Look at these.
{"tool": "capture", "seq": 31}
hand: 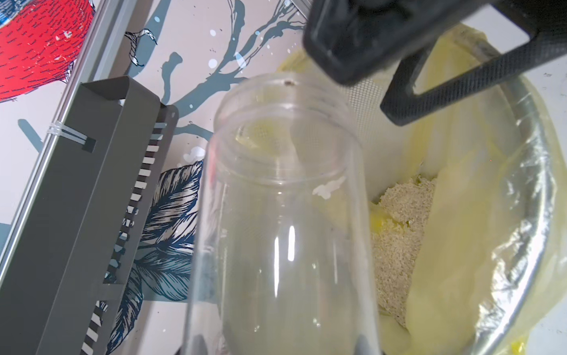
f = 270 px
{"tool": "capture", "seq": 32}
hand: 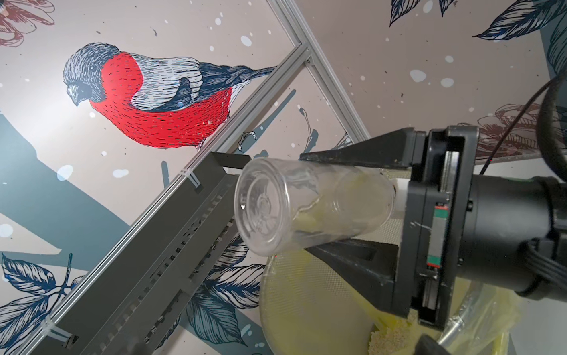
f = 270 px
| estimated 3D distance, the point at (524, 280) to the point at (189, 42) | 24.0 inches. |
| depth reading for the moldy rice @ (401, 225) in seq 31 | 15.0 inches. |
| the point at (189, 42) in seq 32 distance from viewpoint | 22.1 inches. |
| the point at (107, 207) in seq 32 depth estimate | 17.7 inches. |
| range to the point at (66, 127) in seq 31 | 12.5 inches. |
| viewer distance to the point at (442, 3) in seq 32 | 20.1 inches. |
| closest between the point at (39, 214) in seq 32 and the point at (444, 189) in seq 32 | The point at (444, 189) in seq 32. |
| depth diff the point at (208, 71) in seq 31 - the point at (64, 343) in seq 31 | 11.2 inches. |
